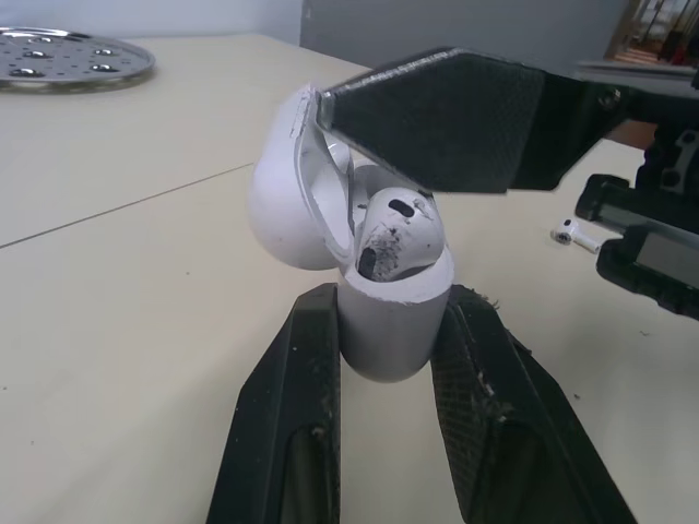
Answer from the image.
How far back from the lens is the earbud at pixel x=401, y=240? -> Close to 6.9 cm.
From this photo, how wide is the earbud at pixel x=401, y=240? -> Somewhere near 1.4 cm.
